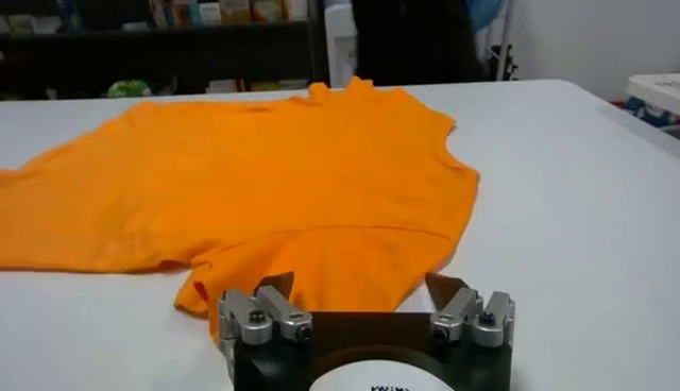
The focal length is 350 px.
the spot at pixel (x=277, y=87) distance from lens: 70.7 in.
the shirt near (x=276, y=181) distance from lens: 14.6 in.
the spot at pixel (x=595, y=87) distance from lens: 69.7 in.
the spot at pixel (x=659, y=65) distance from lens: 66.6 in.
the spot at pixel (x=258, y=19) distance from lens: 65.2 in.
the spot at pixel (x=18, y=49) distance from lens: 70.9 in.
